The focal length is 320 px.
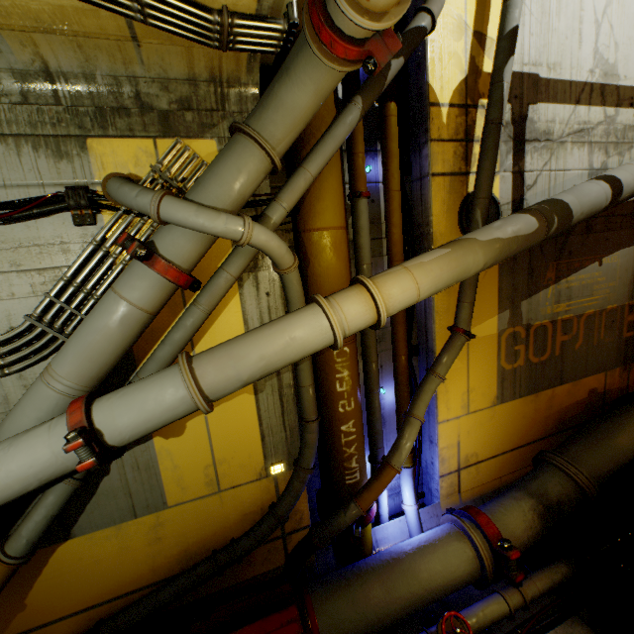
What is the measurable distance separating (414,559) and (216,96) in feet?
21.0

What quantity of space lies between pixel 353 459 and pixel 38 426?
3722mm

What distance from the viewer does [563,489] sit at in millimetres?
4992

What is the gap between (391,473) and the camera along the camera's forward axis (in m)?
4.49

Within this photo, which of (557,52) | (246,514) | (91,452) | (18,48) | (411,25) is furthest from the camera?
(557,52)

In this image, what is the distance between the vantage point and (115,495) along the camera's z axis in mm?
3941

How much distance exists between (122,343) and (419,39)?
194 inches

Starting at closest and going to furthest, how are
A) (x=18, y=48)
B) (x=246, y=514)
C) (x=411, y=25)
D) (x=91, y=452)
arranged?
(x=91, y=452)
(x=18, y=48)
(x=411, y=25)
(x=246, y=514)

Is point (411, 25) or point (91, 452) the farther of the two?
point (411, 25)

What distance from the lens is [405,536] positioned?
547 cm

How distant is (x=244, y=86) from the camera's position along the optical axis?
3.62 metres

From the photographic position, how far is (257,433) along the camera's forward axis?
4422 mm

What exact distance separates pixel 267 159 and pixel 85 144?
1.91 meters

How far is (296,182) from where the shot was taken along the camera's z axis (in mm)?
3670

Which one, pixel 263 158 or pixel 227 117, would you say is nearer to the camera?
pixel 263 158

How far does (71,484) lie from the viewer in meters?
3.23

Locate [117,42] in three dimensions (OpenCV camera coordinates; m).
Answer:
(-1.86, -2.56, 2.95)

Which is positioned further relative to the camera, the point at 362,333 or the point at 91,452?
the point at 362,333

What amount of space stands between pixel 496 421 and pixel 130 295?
6302mm

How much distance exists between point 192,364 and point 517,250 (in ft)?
12.9

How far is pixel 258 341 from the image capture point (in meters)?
3.05

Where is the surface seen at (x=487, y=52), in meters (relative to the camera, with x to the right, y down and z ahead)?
(2.52, -3.90, 4.67)

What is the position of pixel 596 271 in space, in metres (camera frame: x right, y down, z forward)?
(5.48, -0.88, 6.20)
